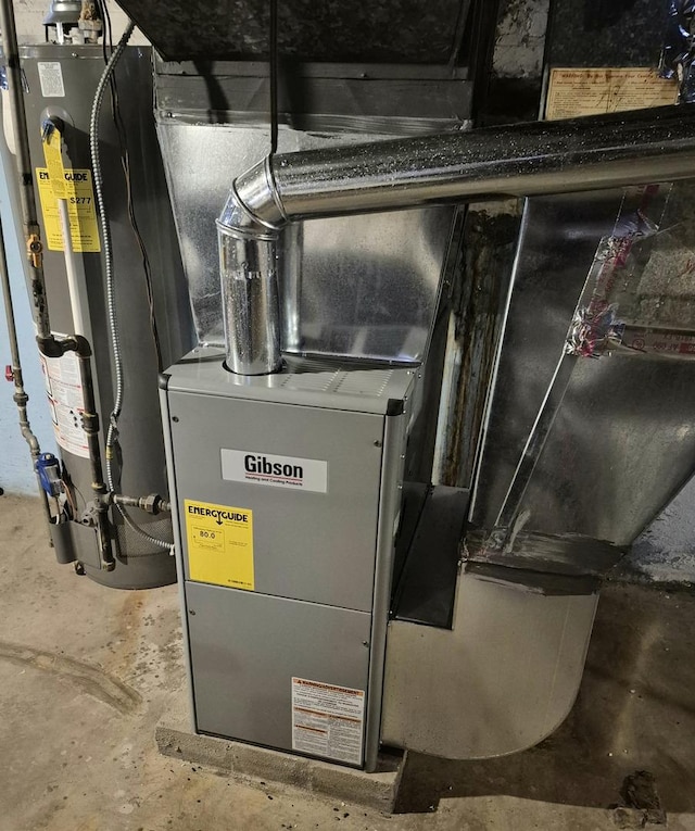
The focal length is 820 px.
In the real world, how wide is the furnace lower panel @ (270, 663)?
~41cm
